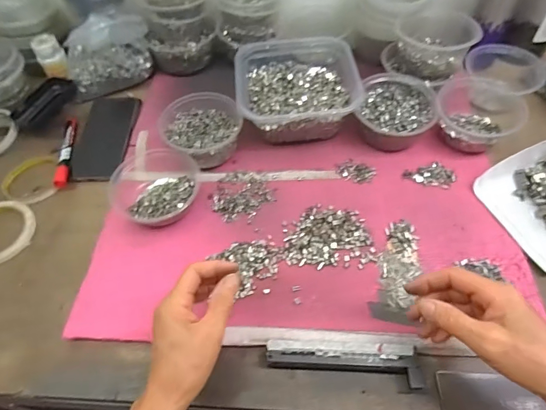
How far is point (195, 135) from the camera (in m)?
0.510
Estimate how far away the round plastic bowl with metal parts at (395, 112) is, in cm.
55.1
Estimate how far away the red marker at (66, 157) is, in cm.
58.1
